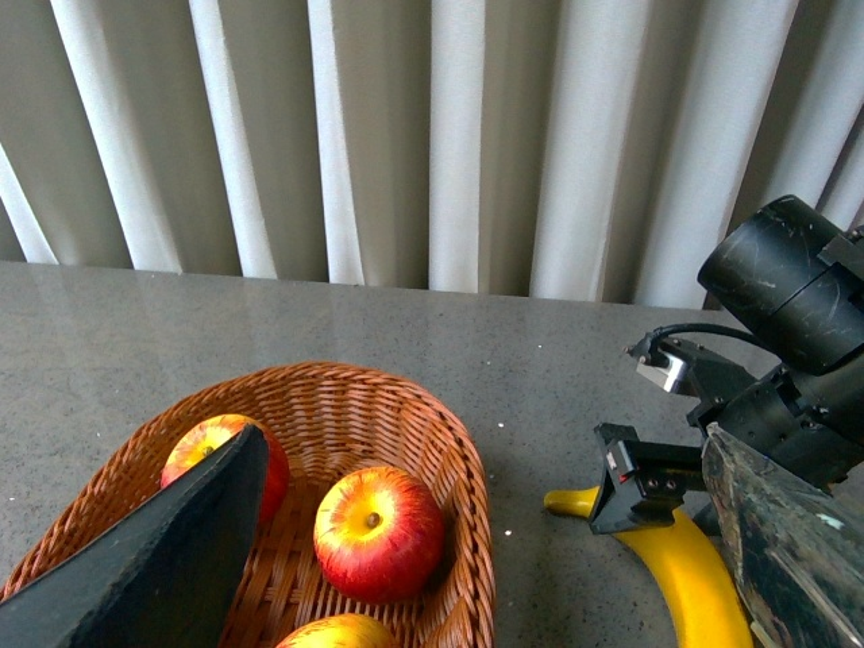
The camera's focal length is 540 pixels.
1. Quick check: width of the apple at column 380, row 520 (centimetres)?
6.9 cm.
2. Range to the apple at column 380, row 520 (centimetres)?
28.2 cm.
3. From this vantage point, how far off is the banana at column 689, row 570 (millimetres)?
303 mm.
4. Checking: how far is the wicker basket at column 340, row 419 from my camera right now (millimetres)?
411 mm.
